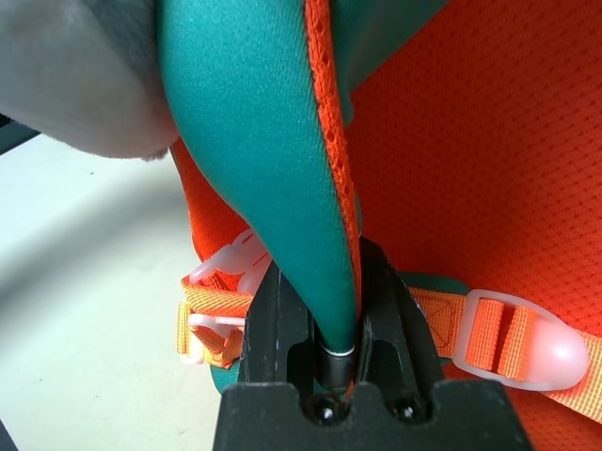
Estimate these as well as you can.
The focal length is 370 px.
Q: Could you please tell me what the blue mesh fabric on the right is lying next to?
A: The mesh fabric is orange, not blue.
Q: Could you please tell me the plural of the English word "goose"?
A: Geese.
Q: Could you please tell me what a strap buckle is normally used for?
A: It is normally used to fasten straps together or adjust their length.
Q: How far does the camera sit from the spot at pixel column 109, row 330? (Unit: centimetres) Reply in plain English.
A: Maybe 28.0cm.
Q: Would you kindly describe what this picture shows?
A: A black gripper is pinching a teal, padded-looking piece with orange mesh edging, beside orange mesh fabric and orange straps with pale plastic buckles, above a pale surface.
